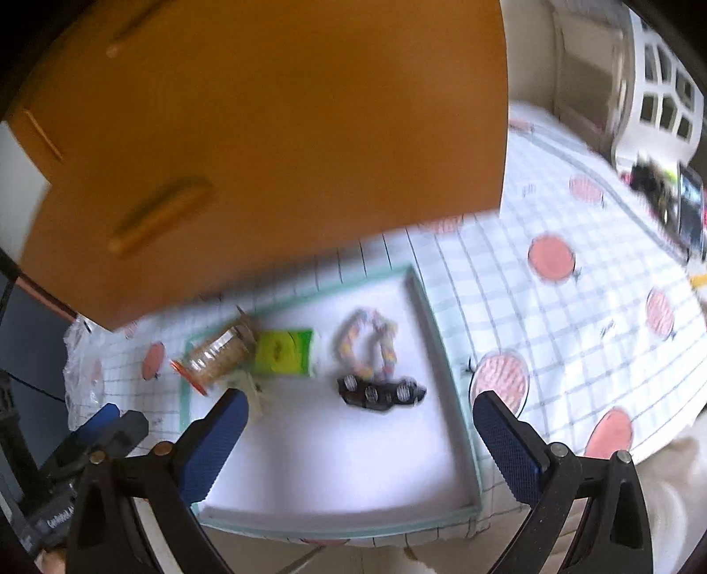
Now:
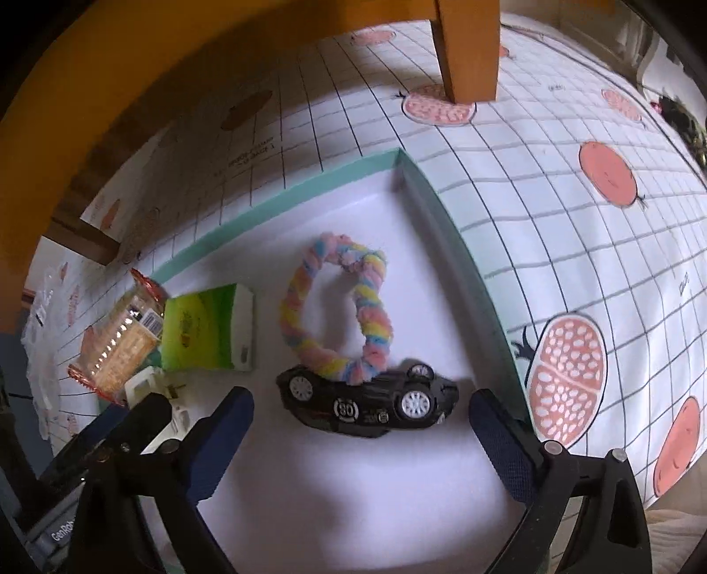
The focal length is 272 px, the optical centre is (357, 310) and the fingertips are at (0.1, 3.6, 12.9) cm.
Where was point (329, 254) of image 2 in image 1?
[369, 320]
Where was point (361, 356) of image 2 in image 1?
[381, 370]
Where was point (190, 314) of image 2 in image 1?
[281, 342]
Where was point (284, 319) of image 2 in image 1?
[343, 350]
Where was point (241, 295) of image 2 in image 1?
[316, 336]
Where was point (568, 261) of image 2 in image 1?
[506, 324]
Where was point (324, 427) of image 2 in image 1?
[358, 404]
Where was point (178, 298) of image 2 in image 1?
[271, 332]
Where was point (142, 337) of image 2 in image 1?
[240, 351]
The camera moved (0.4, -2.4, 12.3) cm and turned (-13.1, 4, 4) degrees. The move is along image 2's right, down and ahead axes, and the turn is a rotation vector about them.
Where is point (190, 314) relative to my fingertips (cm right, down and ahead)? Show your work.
In image 1: (281, 342)
Lens distortion: too large to triangulate
Estimated depth ≈ 14.0 cm
Right of the camera ≈ -10.0 cm
Down from the camera ≈ 0.2 cm
Offset = (right, down, depth) − fingertips = (-10.0, 0.2, 14.0) − (0.1, 3.6, 12.9) = (-10.1, -3.4, 1.1) cm
Between the fingers? no
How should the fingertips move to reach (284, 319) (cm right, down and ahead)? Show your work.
In image 1: (343, 350)
Lens distortion: small
With the camera's turn undone = (343, 350) rotated by (13.1, -4, -4) degrees = (325, 289)
Disparity in x = 325 − 284 = 41 px
Pixels from centre = 325 − 357 = -32 px
Depth = (focal length × move right − pixels from centre × move ahead) ÷ disparity = (272 × 0.4 − (-32) × 12.3) ÷ 41 = (108.8 − (-393.6)) ÷ 41 = 502.4 ÷ 41 = 12.3 cm
Right of the camera = (x − centre x) × depth ÷ focal length = (284 − 357) × 12.3 ÷ 272 = -3.3 cm
Down from the camera = (y − centre y) × depth ÷ focal length = (319 − 310) × 12.3 ÷ 272 = 0.4 cm
Offset = (right, down, depth) − fingertips = (-3.3, 0.4, 12.3) − (0.1, 3.6, 12.9) = (-3.4, -3.2, -0.6) cm
Between the fingers? no
